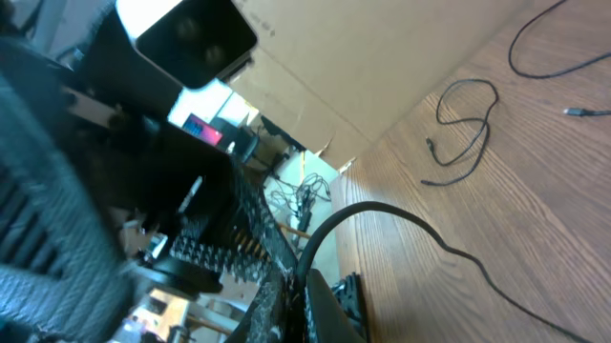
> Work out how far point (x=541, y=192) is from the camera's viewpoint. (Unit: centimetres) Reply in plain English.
The range from the camera to point (x=541, y=192) is 47.4cm.
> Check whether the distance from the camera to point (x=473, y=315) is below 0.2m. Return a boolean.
false
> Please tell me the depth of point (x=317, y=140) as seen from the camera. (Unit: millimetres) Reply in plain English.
The distance between the lens and point (x=317, y=140) is 994mm.
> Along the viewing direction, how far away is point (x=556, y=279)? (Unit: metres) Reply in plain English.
The range from the camera to point (x=556, y=279) is 0.397m.
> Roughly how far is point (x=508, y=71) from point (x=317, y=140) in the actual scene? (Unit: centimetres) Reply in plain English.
The vector from point (x=508, y=71) to point (x=317, y=140) has a length of 53.0cm.
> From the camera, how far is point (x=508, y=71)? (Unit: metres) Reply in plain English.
The distance between the lens and point (x=508, y=71) is 0.678m.
